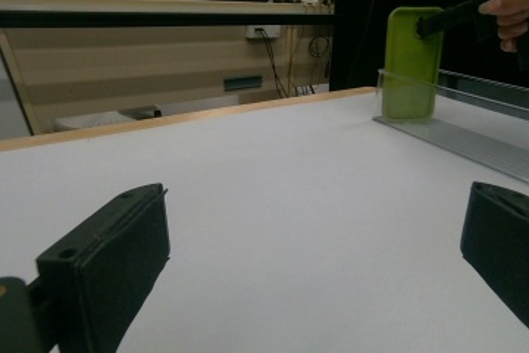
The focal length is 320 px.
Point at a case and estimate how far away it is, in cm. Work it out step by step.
Pixel: (410, 66)
Edge pixels: (385, 61), (438, 66)
Size in the image = √((438 − 385)² + (66 − 61)²) = 53 px
Real size ≈ 7.7 cm
Depth = focal length × real size ÷ size in the image = 320 × 7.7 ÷ 53 = 46.5 cm
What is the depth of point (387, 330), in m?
0.176
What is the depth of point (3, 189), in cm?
28.3
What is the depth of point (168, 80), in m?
1.401
